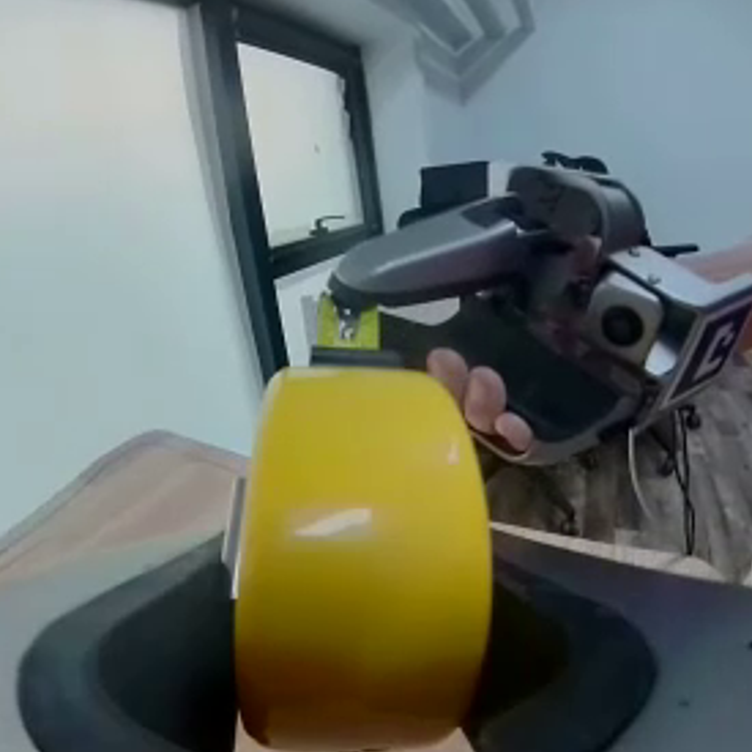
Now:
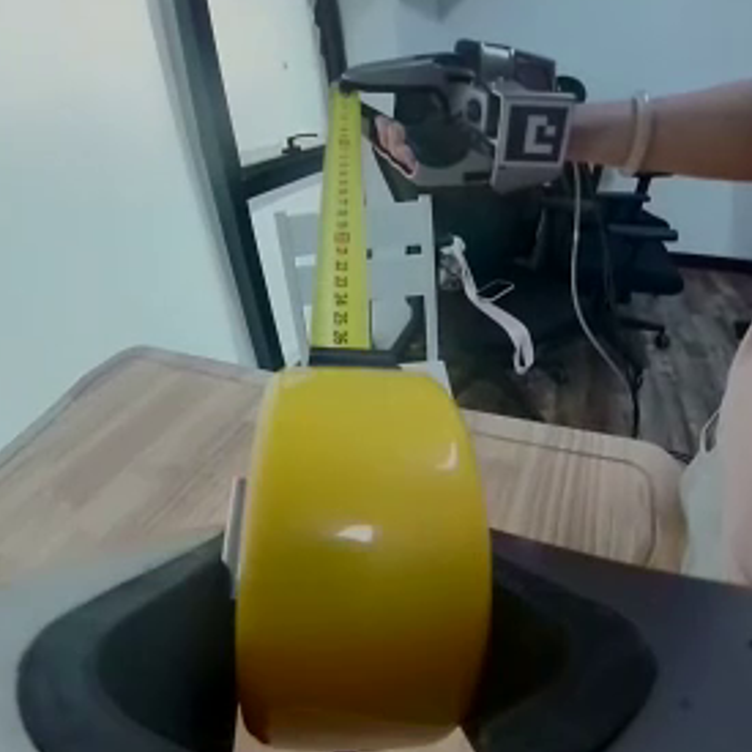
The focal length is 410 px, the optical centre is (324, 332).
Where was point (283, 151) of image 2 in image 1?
[310, 233]
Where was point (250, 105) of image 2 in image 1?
[280, 187]
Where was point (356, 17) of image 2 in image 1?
[384, 103]
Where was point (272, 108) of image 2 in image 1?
[301, 190]
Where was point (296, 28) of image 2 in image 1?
[327, 113]
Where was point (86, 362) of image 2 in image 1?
[103, 437]
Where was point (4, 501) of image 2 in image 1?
[6, 588]
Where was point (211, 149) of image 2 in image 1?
[241, 231]
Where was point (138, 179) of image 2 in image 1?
[167, 257]
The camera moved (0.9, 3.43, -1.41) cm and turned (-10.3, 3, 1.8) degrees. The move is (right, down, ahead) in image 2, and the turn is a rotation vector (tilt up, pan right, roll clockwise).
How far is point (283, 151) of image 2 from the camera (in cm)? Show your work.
In image 1: (310, 233)
Lens distortion: too large to triangulate
Depth ~ 149.5 cm
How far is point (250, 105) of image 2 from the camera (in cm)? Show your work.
In image 1: (280, 187)
Lens distortion: too large to triangulate
Depth ~ 129.7 cm
